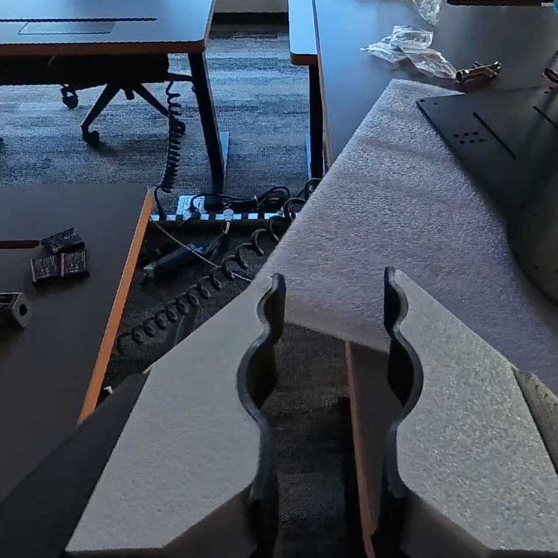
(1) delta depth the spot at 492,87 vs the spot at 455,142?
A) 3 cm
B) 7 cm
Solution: B
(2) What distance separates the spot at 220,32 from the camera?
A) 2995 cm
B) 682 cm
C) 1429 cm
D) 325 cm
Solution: D
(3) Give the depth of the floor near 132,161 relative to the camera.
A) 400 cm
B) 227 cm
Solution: B
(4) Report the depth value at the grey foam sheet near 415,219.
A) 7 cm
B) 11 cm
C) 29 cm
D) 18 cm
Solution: C
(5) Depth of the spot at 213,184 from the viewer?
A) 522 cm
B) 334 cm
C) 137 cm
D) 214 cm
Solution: D
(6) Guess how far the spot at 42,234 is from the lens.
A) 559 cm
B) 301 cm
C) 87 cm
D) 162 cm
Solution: C
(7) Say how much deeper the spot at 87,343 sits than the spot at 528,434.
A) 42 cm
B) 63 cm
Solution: B
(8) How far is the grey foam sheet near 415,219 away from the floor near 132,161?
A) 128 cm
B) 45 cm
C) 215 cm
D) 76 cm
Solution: C
